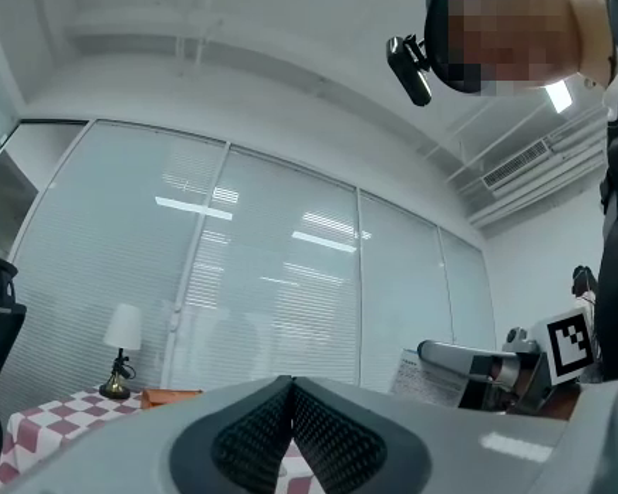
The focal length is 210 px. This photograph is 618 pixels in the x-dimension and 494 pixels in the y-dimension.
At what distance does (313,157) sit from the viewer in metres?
1.733

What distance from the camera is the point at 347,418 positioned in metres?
0.067

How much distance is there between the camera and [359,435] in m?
0.060

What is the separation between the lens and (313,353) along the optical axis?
3.673 feet

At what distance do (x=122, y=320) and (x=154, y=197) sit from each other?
0.761m

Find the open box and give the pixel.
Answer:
[174,397]

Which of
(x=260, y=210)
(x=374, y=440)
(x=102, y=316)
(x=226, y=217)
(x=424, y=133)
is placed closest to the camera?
(x=374, y=440)

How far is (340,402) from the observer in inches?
3.03

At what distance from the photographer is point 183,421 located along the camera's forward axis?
5.4 cm

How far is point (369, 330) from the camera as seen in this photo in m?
1.333

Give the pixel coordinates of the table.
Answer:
[61, 419]

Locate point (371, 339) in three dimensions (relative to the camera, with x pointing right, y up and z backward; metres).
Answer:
(0.423, -0.600, -1.311)

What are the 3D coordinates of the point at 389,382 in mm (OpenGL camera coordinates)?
(573, -910, -1246)

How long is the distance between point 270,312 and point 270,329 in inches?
3.69

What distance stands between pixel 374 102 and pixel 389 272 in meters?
1.985

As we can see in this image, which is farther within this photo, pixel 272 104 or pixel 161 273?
pixel 272 104

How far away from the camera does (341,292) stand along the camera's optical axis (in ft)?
4.458

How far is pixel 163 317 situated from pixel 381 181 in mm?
2061
